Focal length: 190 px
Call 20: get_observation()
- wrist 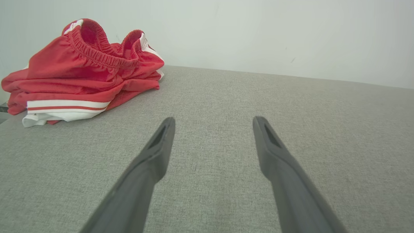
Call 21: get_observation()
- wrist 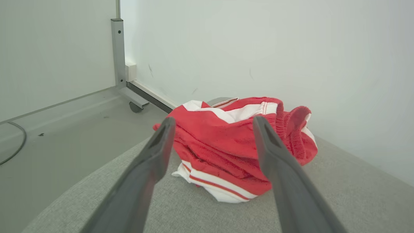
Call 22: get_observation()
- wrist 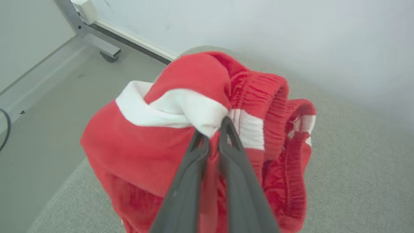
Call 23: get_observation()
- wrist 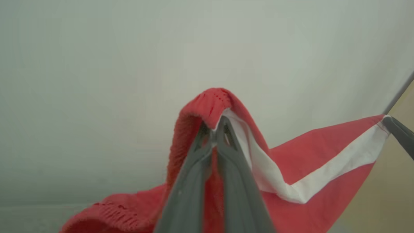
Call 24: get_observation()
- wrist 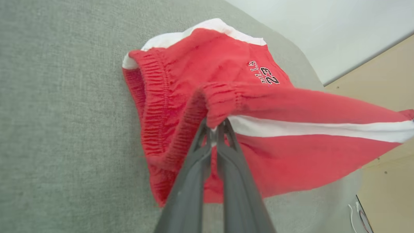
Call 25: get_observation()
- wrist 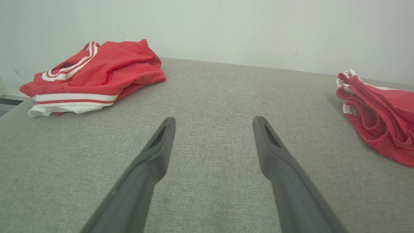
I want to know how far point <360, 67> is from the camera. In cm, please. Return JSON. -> {"value_cm": 62.8}
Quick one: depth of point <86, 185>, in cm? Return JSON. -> {"value_cm": 19.4}
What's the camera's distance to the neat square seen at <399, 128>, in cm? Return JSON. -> {"value_cm": 21.6}
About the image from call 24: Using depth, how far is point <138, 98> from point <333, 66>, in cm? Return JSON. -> {"value_cm": 128.6}
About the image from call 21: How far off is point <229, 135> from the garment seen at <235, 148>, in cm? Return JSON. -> {"value_cm": 1.7}
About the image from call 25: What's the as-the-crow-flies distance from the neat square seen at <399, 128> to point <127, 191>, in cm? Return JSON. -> {"value_cm": 30.5}
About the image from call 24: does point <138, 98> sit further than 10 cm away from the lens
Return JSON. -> {"value": true}
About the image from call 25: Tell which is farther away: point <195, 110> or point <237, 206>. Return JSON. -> {"value": "point <195, 110>"}
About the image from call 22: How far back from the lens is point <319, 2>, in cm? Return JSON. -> {"value_cm": 34.6}
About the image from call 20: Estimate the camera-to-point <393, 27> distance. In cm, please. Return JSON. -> {"value_cm": 54.7}
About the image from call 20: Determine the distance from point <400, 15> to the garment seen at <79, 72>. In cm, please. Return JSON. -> {"value_cm": 85.0}
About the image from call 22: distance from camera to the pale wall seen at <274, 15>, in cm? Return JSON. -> {"value_cm": 40.2}
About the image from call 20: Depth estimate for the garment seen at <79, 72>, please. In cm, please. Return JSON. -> {"value_cm": 25.8}
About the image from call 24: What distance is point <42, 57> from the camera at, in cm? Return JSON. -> {"value_cm": 13.6}
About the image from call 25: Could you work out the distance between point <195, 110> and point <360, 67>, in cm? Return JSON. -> {"value_cm": 66.7}
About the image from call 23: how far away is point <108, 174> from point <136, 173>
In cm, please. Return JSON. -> {"value_cm": 5.0}
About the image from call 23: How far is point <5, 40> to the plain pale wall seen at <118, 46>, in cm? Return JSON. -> {"value_cm": 11.5}
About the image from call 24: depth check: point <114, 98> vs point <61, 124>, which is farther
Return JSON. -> {"value": "point <114, 98>"}
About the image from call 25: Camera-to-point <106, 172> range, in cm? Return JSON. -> {"value_cm": 20.5}
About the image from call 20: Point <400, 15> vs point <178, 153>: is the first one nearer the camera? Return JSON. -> {"value": false}
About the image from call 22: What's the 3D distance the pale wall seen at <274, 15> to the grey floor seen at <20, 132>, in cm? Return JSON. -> {"value_cm": 80.5}
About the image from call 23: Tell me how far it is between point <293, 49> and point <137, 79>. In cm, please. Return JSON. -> {"value_cm": 34.8}
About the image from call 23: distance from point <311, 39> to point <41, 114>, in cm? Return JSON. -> {"value_cm": 53.6}
